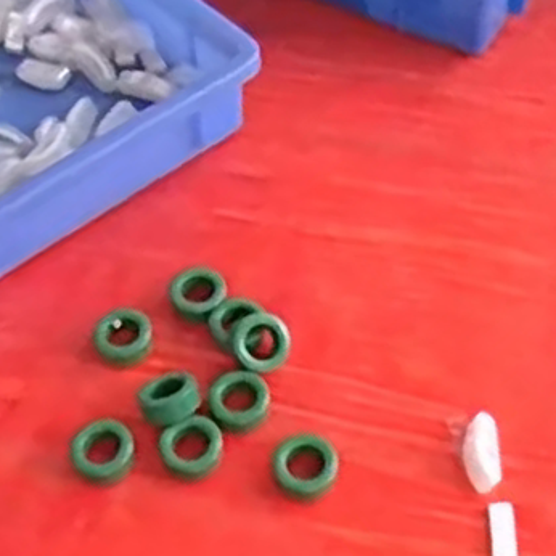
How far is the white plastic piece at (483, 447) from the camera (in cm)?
49.0
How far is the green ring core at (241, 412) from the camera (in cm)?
51.3
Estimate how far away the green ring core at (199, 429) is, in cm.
50.0
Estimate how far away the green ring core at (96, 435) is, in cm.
50.2
